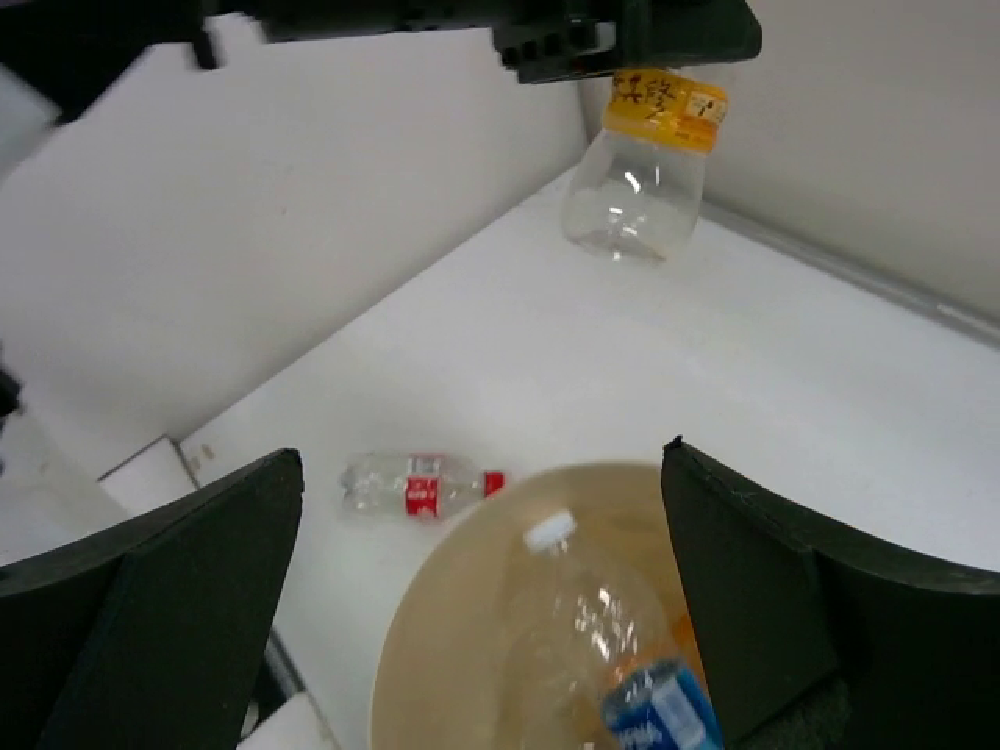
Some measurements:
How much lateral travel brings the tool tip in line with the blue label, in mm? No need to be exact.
right: 91 mm
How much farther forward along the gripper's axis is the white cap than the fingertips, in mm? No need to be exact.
around 81 mm
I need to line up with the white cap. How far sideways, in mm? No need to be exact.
right: 36 mm
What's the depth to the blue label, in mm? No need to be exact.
around 310 mm
